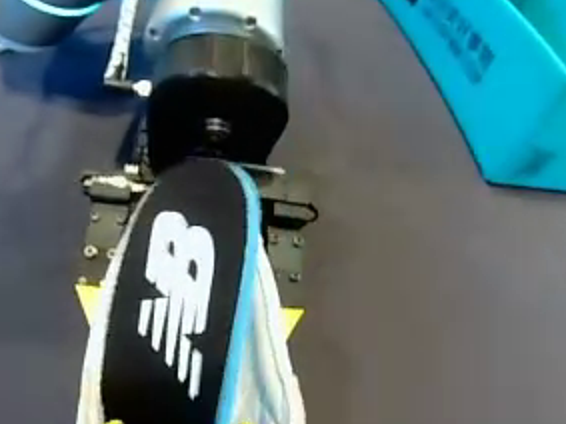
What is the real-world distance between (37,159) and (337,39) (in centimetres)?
34.1

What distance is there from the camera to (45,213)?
0.882 ft

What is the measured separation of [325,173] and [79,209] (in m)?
0.19

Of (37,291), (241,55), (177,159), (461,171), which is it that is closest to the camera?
(241,55)

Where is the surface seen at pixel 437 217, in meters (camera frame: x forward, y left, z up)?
(0.338, -0.130, -0.001)

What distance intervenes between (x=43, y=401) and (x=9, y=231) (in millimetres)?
128

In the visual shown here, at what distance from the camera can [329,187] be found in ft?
1.08

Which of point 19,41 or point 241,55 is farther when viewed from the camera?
point 19,41

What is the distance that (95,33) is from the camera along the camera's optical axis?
1.296 ft

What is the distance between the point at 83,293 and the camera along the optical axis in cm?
19.3

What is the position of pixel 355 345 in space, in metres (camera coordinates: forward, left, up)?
(0.264, -0.049, -0.084)

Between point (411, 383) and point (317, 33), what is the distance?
37.2cm

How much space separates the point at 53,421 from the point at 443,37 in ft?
1.63

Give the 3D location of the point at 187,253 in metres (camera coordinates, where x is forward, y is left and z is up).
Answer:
(0.147, 0.034, -0.014)

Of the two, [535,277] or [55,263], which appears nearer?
[55,263]

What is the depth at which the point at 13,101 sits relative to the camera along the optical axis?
32.4 centimetres

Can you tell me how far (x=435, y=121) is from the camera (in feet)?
1.33

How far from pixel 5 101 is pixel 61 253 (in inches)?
7.28

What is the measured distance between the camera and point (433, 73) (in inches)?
17.45

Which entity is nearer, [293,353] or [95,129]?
[293,353]

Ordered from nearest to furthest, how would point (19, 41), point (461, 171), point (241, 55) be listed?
point (241, 55), point (19, 41), point (461, 171)

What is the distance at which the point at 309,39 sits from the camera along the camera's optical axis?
0.44 metres

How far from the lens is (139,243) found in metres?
0.15
